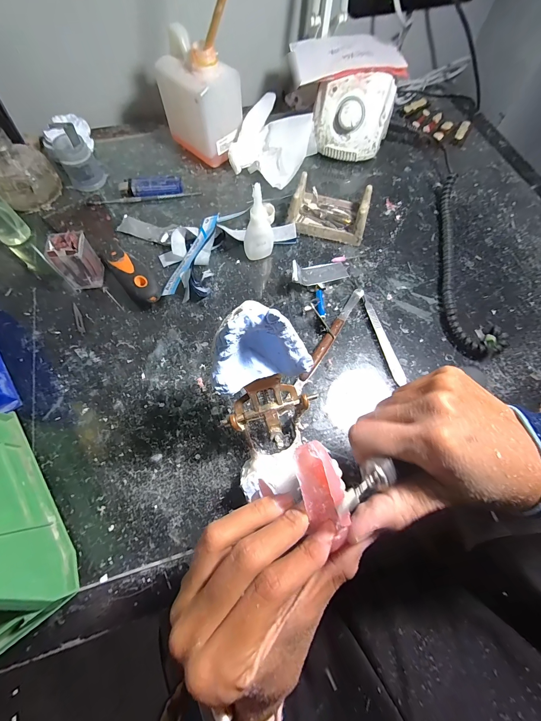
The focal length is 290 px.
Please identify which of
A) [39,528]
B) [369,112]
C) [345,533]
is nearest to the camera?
[345,533]

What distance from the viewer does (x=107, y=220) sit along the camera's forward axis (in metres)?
0.368

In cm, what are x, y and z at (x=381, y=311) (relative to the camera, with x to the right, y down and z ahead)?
(12.8, -5.7, 33.1)

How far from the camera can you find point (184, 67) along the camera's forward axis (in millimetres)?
341

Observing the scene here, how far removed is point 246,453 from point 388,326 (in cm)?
20.8

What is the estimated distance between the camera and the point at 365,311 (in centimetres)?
32.8

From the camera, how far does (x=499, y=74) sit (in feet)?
1.590

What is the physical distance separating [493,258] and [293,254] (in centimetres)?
25.2

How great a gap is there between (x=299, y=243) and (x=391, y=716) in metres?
0.415

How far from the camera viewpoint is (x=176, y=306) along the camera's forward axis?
327mm

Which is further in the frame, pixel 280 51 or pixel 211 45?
pixel 280 51

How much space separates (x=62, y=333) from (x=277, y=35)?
52.8 cm

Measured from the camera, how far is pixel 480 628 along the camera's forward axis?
0.735 feet

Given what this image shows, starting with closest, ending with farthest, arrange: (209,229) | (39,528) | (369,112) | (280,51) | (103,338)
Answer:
(39,528)
(103,338)
(209,229)
(369,112)
(280,51)

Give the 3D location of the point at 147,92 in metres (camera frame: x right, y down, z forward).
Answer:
(-0.185, -0.402, 0.431)

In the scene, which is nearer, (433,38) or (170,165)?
(170,165)

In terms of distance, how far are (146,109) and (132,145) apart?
6.8 centimetres

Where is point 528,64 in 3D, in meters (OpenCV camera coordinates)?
(0.399, -0.458, 0.446)

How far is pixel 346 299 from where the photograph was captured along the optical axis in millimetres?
334

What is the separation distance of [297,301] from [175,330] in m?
0.141

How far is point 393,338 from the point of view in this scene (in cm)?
31.8

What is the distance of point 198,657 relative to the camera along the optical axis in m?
0.121

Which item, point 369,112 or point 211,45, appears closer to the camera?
point 211,45
